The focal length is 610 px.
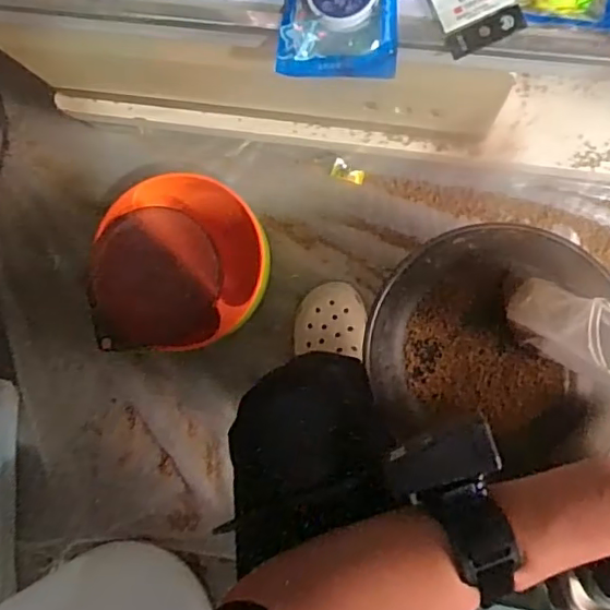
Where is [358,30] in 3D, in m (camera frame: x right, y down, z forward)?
(0.043, -0.220, 0.472)

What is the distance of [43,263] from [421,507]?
87.3cm

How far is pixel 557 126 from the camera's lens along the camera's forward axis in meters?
0.787

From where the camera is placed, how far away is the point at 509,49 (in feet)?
1.536

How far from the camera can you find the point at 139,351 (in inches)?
37.54

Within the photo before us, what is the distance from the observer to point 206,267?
84.9 cm

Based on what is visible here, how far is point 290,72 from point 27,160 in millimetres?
649

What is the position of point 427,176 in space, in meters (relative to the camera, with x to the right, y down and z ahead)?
(0.186, -0.196, 0.913)

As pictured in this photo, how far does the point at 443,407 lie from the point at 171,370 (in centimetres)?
40.7

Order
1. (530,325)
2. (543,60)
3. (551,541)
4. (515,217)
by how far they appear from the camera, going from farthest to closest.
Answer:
1. (515,217)
2. (530,325)
3. (543,60)
4. (551,541)

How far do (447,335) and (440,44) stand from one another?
1.613 ft

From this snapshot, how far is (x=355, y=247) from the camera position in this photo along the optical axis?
925 mm

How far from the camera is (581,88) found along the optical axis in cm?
78.1

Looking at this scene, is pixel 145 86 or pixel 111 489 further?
pixel 111 489

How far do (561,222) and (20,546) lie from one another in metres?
0.913

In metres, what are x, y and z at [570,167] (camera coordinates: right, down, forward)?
(0.348, -0.181, 0.781)

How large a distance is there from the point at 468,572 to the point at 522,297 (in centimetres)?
52.2

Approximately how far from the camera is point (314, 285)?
0.941m

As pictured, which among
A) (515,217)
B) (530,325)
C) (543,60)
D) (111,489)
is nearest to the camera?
(543,60)

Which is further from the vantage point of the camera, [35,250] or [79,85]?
[35,250]

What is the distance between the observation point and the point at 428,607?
38.1cm

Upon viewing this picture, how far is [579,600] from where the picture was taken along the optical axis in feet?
2.472

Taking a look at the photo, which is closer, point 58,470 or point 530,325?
point 530,325
